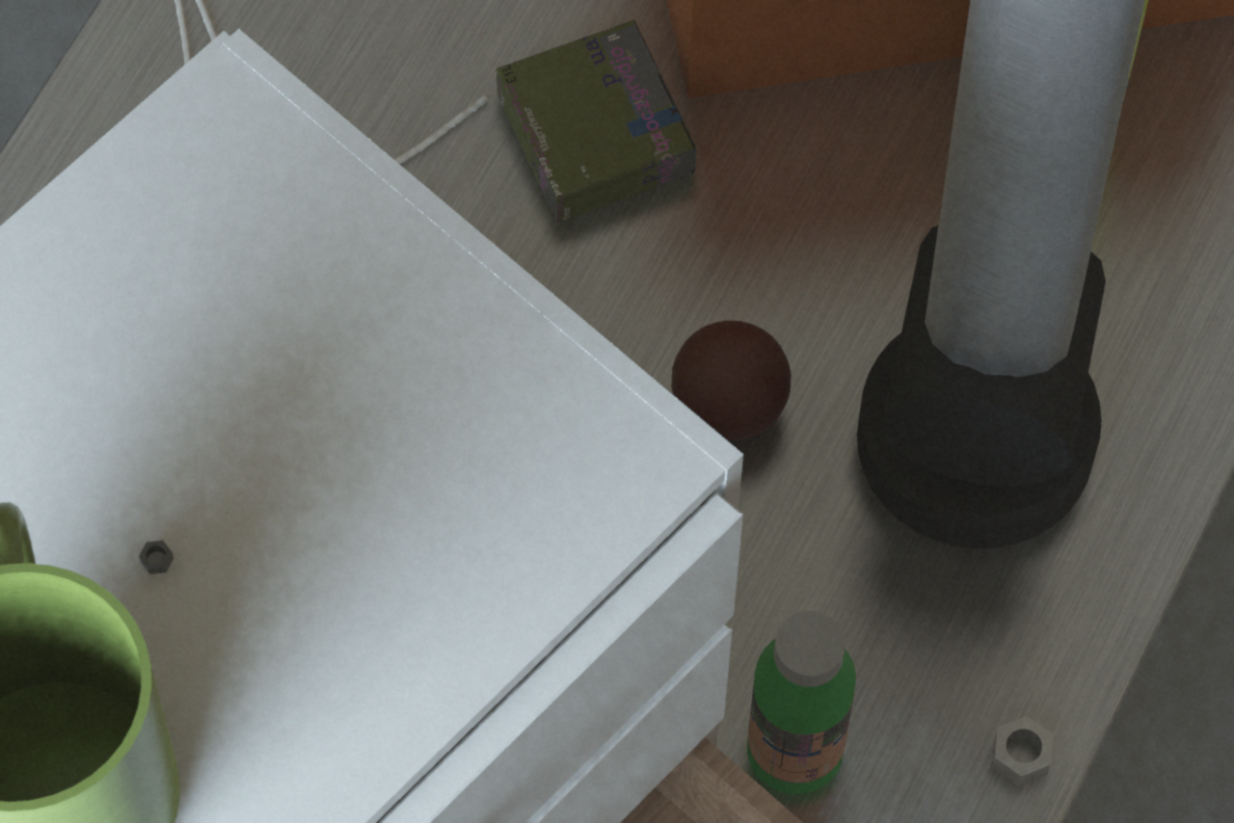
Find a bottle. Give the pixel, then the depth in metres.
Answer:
(801, 704), 1.732 metres

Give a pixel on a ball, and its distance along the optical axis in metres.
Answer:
(733, 378), 1.851 metres

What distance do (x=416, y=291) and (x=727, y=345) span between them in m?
0.517

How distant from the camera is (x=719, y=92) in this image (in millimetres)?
1979

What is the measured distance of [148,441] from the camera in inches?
52.31

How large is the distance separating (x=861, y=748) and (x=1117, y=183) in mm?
325

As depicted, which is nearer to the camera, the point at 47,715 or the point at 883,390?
the point at 47,715

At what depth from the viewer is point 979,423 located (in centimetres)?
177.2

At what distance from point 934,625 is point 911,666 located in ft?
0.076

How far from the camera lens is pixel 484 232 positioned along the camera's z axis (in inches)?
76.55

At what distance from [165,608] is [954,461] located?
1.945 feet

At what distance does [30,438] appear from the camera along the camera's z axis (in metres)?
1.329

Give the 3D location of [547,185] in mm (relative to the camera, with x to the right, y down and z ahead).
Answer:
(-34, -110, 1935)

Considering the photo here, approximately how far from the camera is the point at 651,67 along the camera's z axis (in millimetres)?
1954

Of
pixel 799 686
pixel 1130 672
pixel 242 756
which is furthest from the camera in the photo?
pixel 1130 672

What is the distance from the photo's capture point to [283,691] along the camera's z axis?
129.1cm

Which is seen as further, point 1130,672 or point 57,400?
point 1130,672

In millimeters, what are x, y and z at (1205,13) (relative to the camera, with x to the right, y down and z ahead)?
(294, -199, 1995)

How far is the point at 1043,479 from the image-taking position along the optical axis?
1809 millimetres
